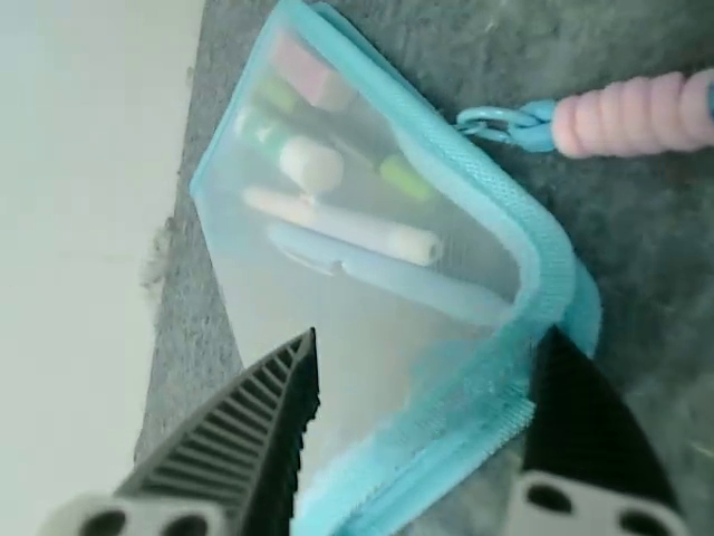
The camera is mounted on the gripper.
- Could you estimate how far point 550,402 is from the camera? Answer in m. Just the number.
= 0.095
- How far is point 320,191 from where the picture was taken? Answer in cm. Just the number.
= 23.5
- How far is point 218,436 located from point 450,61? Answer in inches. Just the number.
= 5.0
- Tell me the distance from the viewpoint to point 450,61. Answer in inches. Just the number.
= 6.2
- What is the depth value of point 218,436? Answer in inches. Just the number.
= 3.6
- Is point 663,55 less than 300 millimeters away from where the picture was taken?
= yes
